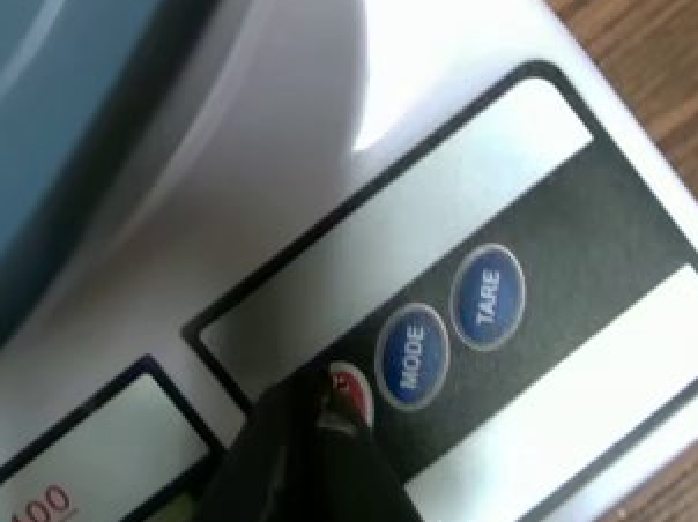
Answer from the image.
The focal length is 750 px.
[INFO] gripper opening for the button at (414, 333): 0.010 m
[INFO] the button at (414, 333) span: 0.016 m
